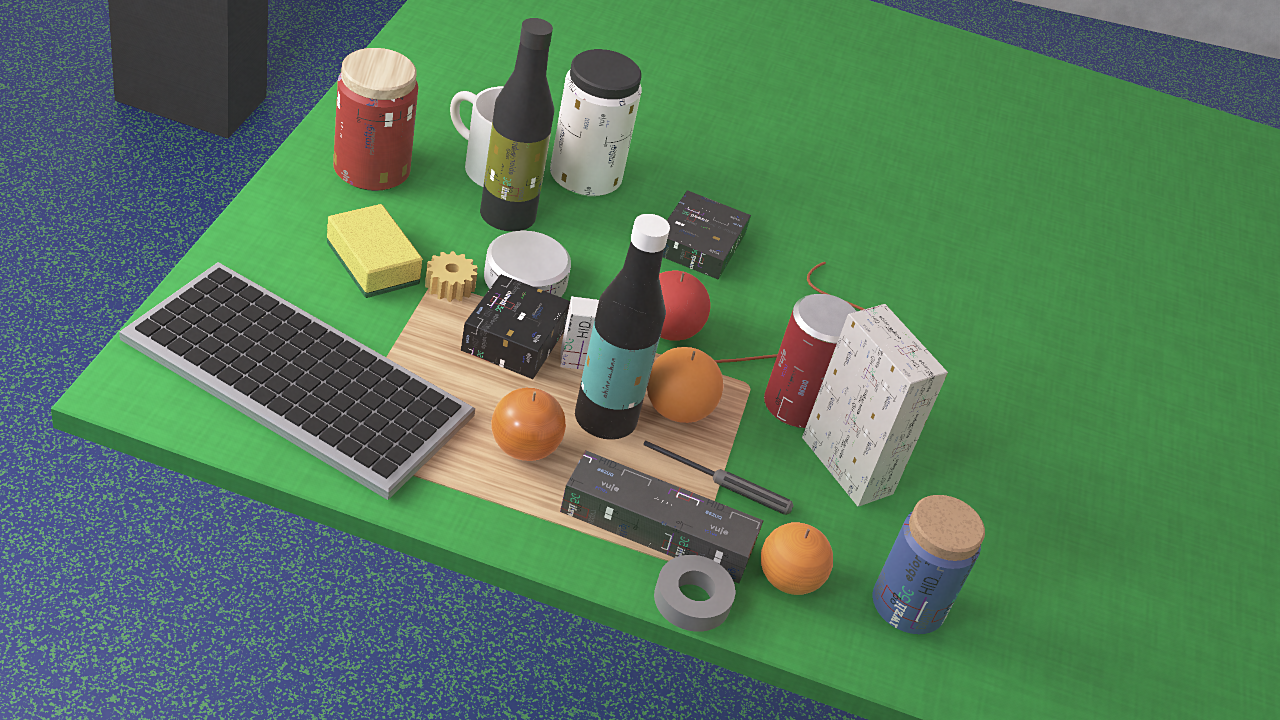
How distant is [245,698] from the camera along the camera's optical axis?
204.1 centimetres

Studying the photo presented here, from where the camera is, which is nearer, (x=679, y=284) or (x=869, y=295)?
(x=679, y=284)

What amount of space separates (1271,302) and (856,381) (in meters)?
0.67

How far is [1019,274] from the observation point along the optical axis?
1.70 metres

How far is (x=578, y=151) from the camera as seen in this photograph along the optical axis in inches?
63.61

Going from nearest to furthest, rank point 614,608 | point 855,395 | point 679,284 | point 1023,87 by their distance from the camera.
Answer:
point 614,608
point 855,395
point 679,284
point 1023,87

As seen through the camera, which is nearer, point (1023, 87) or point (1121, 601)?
point (1121, 601)

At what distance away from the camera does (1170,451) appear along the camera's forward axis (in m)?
1.53

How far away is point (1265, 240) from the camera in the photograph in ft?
6.04

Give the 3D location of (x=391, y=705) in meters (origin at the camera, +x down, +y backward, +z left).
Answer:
(0.473, -2.074, 0.340)

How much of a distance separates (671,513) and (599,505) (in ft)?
0.20

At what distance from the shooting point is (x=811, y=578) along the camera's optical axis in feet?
4.18

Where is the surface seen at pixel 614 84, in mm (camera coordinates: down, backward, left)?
(-285, -1568, 26)

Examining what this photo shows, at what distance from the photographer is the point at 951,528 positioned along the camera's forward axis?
1238 mm

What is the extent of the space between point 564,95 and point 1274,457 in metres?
0.82

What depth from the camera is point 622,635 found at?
7.312 ft

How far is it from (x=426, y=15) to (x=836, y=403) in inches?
31.41
